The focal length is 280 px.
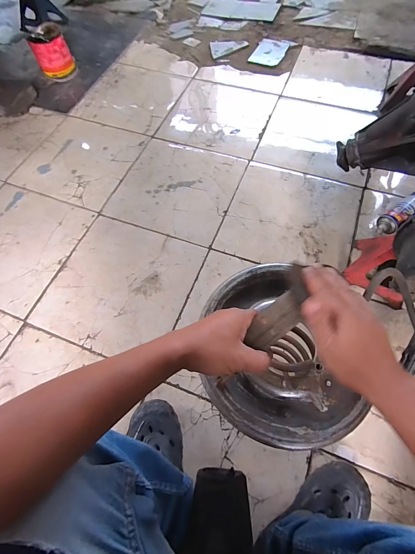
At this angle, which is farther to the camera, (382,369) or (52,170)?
(52,170)

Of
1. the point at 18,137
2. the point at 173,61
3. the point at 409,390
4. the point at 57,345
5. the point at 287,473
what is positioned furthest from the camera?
the point at 173,61

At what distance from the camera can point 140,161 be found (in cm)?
101.5

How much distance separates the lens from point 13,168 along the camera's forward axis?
40.08 inches

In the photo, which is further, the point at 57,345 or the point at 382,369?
the point at 57,345

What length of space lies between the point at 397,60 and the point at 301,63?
0.399 metres

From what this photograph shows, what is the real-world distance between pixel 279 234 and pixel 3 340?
847 millimetres

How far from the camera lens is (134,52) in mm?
1329

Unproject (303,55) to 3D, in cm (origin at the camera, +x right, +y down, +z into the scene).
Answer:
(43.5, -100.5, 125.1)

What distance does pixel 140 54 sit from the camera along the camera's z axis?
4.319 ft

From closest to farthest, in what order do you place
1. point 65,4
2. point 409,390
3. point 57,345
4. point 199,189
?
point 409,390
point 57,345
point 199,189
point 65,4

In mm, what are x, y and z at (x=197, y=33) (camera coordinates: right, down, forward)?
(-48, -1211, 1372)

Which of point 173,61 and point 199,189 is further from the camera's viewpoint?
point 173,61

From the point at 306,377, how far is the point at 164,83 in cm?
134.9

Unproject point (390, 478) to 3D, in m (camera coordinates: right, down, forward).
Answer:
(0.388, 0.428, 0.585)

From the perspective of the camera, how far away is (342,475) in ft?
1.807

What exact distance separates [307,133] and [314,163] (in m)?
0.171

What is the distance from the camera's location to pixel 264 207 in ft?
2.986

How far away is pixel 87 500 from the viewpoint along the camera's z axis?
0.256 metres

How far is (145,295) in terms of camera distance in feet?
2.589

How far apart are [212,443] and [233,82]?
137.1 cm

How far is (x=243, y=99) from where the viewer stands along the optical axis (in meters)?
1.152

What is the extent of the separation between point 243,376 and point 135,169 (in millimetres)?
863
